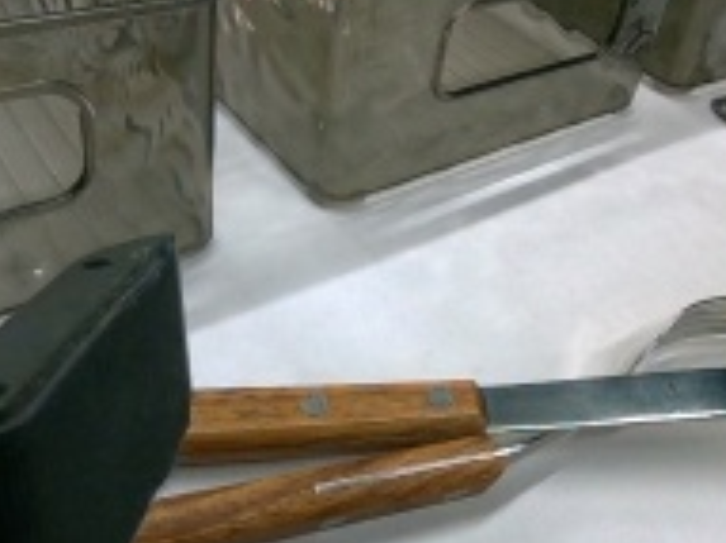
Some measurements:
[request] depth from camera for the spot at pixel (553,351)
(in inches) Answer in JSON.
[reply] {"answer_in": 8.6}
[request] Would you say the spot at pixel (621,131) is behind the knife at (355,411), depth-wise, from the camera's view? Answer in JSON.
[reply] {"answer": true}
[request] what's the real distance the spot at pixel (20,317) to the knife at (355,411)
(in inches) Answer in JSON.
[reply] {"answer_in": 4.3}
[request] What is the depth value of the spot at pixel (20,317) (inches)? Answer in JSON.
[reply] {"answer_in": 3.0}
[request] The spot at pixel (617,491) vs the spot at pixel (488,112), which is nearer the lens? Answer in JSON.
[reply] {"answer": "spot at pixel (617,491)"}
